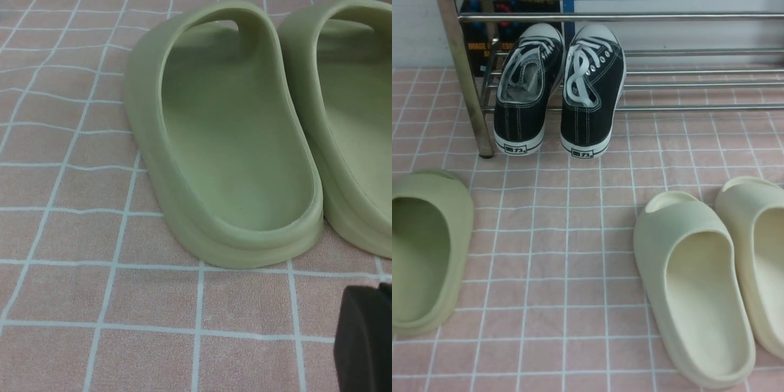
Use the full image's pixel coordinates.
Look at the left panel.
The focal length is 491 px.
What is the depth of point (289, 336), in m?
0.24
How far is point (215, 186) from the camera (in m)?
0.29
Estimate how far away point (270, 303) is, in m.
0.26
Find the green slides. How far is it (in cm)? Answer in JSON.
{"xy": [246, 135], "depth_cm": 32.2}
